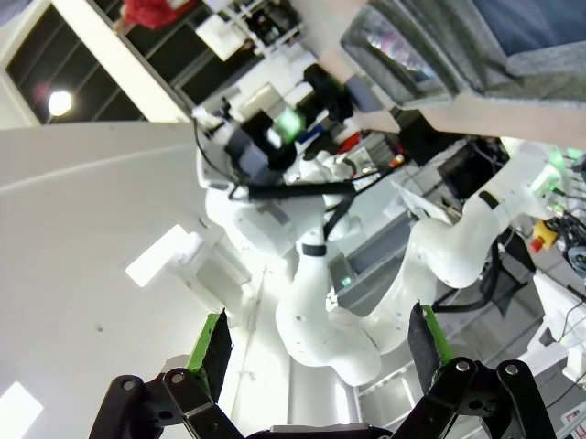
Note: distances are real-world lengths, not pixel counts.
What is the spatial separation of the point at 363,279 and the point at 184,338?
142.88 inches

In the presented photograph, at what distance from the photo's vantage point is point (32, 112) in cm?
515.2

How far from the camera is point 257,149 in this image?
41.6cm

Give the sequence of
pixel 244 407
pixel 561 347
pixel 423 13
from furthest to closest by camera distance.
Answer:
pixel 244 407 → pixel 561 347 → pixel 423 13

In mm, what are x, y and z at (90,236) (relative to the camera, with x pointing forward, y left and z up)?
(1936, 1317, -51)

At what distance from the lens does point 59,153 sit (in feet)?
6.83

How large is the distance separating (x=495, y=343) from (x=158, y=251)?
3077 millimetres

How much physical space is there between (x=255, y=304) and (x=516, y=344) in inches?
100.90

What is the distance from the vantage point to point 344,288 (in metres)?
5.41

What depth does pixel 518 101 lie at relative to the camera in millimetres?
287

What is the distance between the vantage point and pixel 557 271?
0.84m

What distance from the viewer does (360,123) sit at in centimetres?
229.4

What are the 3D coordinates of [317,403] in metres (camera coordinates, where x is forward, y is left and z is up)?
(2.839, -0.244, -1.633)

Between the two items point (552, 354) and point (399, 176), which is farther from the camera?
point (399, 176)

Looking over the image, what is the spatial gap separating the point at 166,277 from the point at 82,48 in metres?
5.52

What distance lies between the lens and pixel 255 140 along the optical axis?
42.3cm

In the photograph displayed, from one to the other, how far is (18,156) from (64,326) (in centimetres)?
120.5

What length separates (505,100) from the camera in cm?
31.3

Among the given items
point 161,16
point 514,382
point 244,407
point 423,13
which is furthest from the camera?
point 161,16

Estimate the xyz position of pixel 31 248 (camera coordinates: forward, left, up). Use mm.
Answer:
(1442, 1414, -107)

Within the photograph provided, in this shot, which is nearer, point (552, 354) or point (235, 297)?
point (552, 354)

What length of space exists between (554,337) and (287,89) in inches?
215.55

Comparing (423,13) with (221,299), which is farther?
(221,299)
